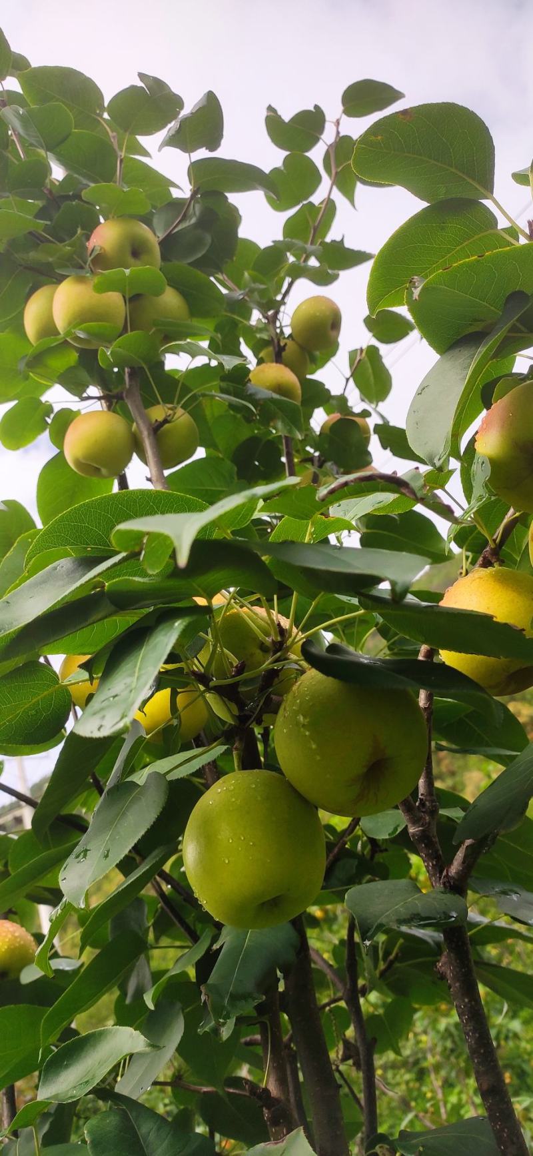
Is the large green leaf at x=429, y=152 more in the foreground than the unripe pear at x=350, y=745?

No

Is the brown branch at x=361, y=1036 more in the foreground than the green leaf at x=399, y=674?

No

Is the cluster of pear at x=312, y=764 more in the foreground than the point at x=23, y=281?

Yes

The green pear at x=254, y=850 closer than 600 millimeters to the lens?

Yes

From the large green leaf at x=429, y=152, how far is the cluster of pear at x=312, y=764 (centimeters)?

approx 32 centimeters

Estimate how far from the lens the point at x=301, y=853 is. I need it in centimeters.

It's 48 centimeters away.

